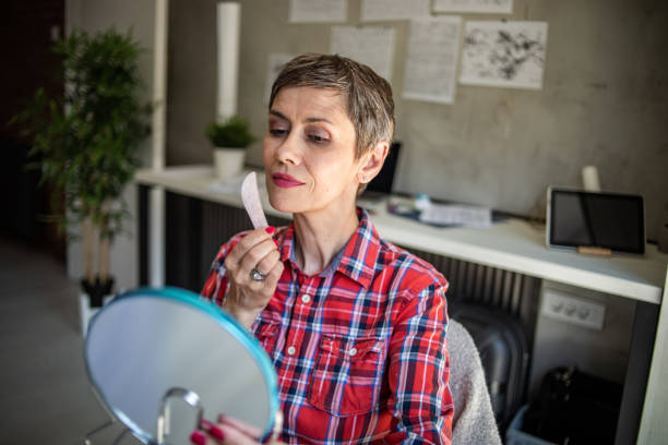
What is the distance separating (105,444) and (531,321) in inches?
67.9

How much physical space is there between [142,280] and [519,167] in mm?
2168

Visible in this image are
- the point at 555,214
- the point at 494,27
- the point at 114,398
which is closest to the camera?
the point at 114,398

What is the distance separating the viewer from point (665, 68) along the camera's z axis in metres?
1.79

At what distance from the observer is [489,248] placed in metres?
1.64

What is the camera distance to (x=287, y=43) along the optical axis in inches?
108

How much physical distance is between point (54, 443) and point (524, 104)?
229cm

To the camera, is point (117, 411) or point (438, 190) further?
point (438, 190)

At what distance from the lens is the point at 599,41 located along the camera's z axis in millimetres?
1888

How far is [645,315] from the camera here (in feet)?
4.52

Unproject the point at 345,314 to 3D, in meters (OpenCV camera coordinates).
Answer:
(0.02, 0.18, 1.01)

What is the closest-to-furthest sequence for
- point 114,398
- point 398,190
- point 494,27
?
point 114,398, point 494,27, point 398,190

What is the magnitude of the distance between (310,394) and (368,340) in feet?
0.49

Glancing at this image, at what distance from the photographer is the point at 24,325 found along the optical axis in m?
2.94

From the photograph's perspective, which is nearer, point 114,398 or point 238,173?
point 114,398

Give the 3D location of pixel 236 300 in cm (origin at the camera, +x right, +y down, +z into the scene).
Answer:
(-19, 15, 98)

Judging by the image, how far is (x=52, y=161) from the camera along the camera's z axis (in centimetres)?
271

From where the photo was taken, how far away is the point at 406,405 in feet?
2.91

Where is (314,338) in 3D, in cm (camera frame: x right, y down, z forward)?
(-4, 23, 101)

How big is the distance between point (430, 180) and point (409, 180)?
0.36 ft

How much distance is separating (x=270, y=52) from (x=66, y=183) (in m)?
1.31

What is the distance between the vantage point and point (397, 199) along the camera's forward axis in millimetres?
2377

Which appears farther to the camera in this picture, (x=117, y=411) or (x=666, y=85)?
(x=666, y=85)
